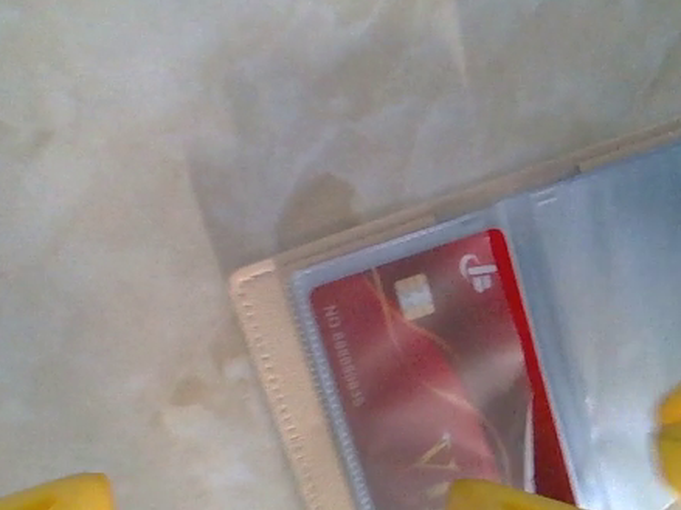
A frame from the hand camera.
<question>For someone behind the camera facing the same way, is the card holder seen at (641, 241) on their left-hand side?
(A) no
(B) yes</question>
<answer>(A)</answer>
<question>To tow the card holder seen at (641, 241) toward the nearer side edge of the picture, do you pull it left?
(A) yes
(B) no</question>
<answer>(B)</answer>
